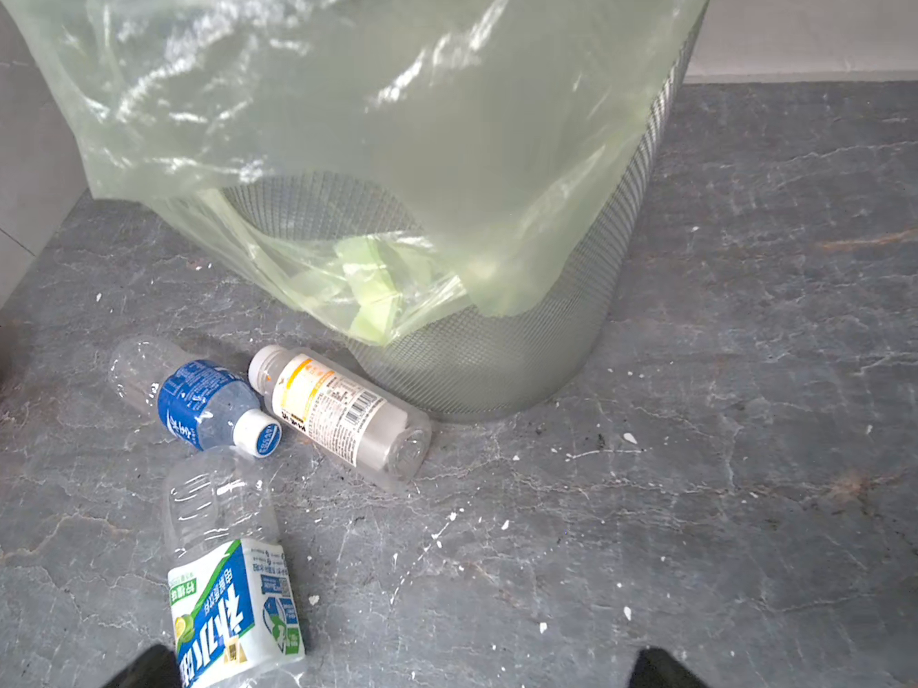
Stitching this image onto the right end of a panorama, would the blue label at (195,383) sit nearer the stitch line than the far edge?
yes
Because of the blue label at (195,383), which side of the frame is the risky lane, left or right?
left
